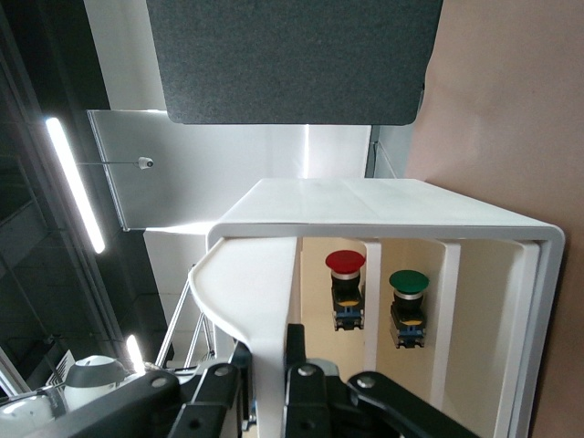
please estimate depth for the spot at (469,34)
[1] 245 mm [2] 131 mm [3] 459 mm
3
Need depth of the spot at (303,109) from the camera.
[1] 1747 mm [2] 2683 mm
2
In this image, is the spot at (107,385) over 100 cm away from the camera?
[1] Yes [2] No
2
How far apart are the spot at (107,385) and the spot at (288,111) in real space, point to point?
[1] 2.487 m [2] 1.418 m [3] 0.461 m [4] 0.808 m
1
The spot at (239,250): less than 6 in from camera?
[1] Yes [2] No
2
